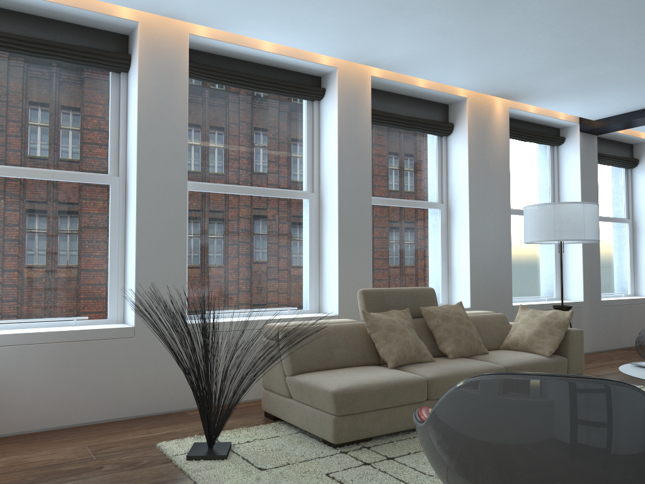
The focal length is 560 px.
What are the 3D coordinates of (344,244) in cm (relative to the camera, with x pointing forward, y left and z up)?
(524, -21, -3)

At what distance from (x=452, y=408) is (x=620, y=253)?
791 cm

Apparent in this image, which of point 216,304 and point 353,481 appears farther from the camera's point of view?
point 216,304

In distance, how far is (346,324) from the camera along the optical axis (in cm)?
424

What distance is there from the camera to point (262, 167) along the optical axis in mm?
5229

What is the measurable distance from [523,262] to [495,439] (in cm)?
603

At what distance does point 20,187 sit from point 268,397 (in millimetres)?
2383

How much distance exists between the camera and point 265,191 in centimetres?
518

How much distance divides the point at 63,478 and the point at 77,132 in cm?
260

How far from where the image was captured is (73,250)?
4281 millimetres

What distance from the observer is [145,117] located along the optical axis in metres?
4.28

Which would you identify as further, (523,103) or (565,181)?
(565,181)

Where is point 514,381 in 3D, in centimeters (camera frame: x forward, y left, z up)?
(147, -50, -37)

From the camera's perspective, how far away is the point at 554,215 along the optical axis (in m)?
5.28

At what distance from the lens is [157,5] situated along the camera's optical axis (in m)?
4.01

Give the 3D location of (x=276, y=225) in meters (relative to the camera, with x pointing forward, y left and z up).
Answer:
(5.23, 0.43, 0.16)

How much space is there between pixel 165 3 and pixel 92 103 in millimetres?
1033

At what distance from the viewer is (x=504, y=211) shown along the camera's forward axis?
6.47 meters

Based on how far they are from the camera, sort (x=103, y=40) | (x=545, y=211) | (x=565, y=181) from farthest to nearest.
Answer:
1. (x=565, y=181)
2. (x=545, y=211)
3. (x=103, y=40)

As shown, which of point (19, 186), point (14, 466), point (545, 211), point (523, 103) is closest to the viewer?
point (14, 466)

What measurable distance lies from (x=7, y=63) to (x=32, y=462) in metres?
2.82

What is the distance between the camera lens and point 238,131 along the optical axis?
511 centimetres

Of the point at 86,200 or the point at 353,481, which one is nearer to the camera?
the point at 353,481
